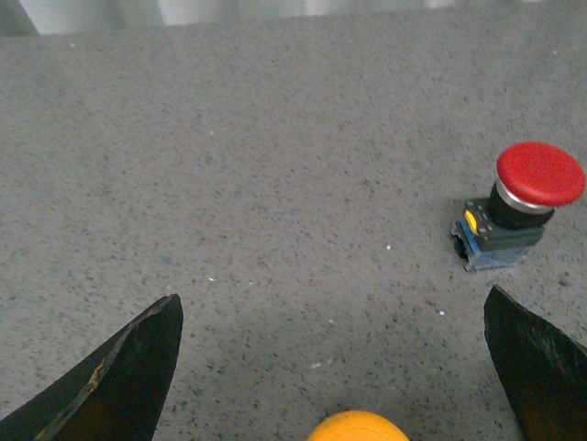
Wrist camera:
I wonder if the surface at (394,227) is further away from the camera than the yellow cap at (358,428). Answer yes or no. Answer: Yes.
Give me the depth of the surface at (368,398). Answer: 18.6 cm or so.
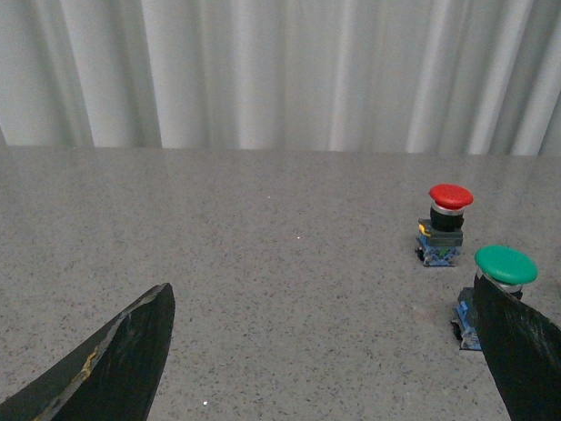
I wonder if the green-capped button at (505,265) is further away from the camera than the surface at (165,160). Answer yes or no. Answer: No.
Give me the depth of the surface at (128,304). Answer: 31.6 cm or so.
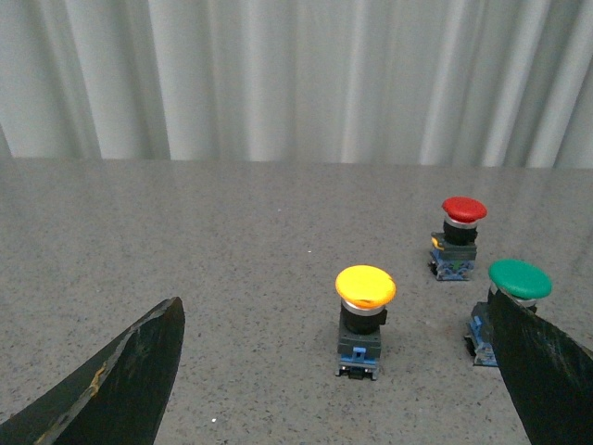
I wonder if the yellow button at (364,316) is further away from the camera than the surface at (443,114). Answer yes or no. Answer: No.
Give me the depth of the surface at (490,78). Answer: 60.8 cm or so.
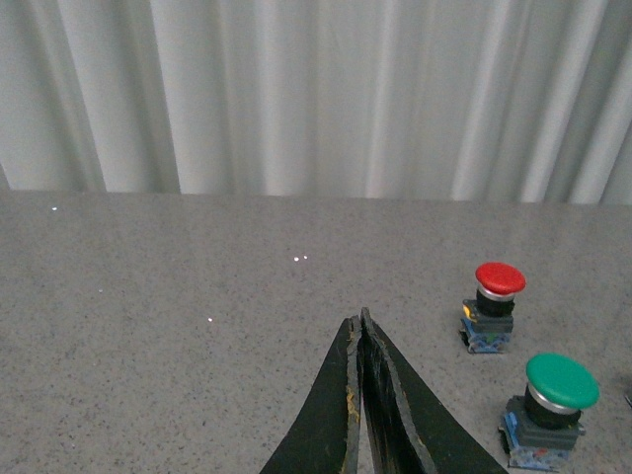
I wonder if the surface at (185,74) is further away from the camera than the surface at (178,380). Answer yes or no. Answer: Yes.
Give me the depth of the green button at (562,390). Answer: 22.5 cm or so.
